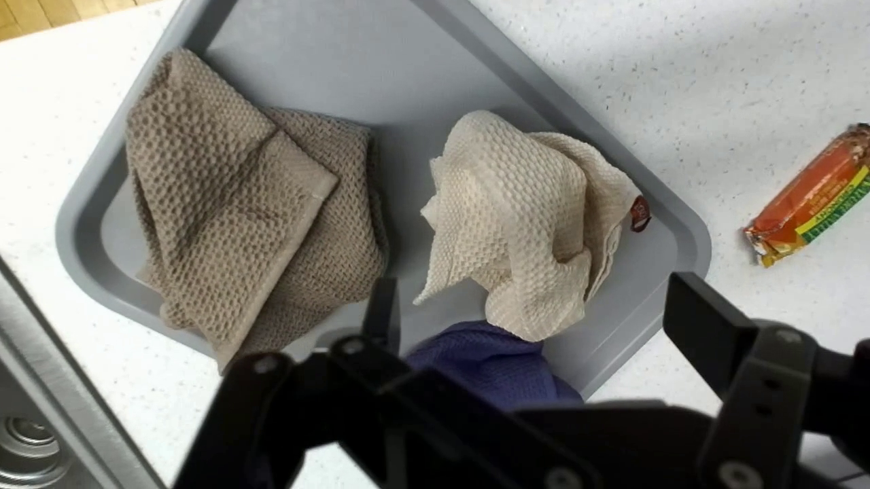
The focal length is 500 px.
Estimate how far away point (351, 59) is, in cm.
31.3
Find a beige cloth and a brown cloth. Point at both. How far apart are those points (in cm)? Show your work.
Beige cloth: pixel (523, 223), depth ≈ 27.6 cm
Brown cloth: pixel (251, 223), depth ≈ 29.2 cm
Gap across the image ≈ 15.7 cm
Depth gap = 29.2 - 27.6 = 1.6 cm
Total distance = √(gap across the image² + depth gap²) = √(15.7² + 1.6²) = 15.8 cm
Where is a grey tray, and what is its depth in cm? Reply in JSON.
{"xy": [366, 62], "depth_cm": 31.5}
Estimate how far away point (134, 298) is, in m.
0.344
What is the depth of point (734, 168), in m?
0.386
